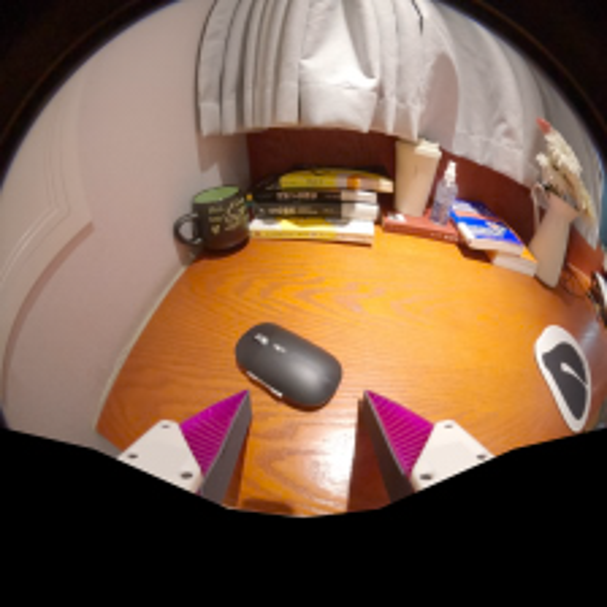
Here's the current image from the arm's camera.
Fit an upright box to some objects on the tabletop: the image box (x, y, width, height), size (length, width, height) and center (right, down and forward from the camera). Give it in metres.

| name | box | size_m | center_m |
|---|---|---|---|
| black computer mouse | [236, 322, 105, 87] | [0.096, 0.055, 0.030] | [-0.014, 0.058, 0.209] |

